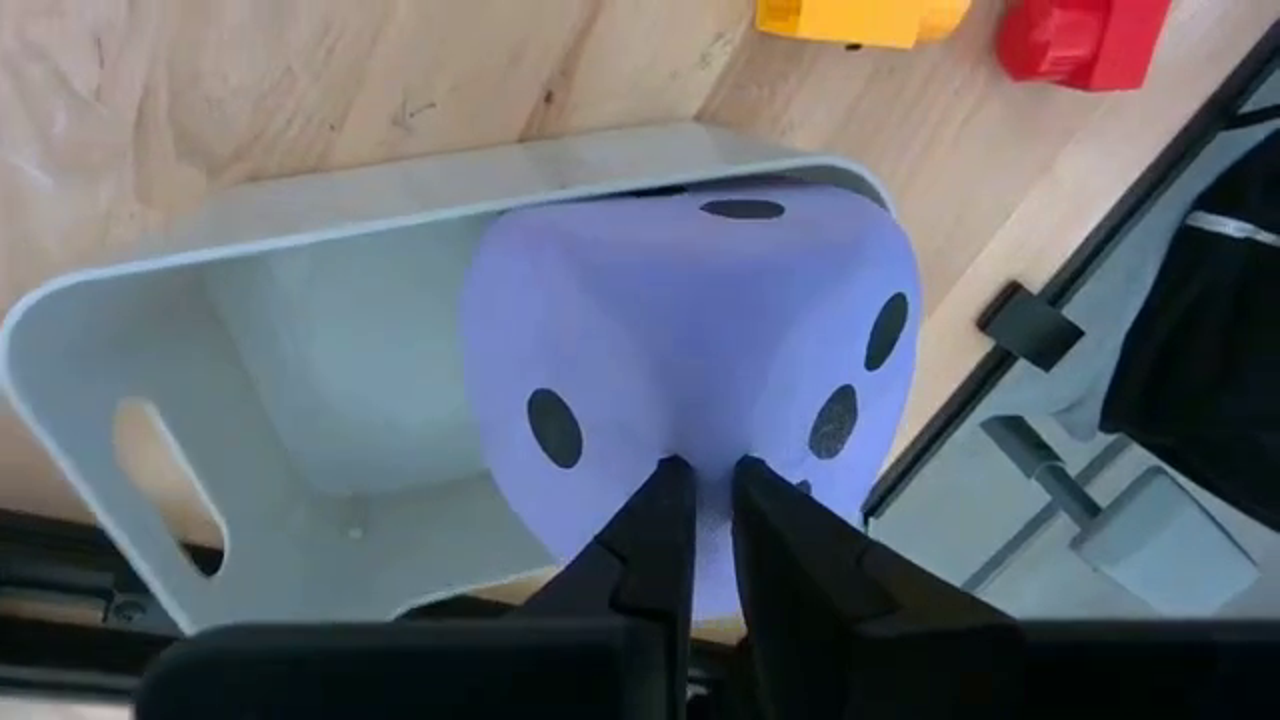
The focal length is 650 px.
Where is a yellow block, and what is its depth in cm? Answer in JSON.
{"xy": [869, 29], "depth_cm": 18.1}
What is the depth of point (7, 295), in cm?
19.2
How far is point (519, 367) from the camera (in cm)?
14.0
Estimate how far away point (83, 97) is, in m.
0.170
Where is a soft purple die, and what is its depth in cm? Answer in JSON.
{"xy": [691, 321], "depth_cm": 10.9}
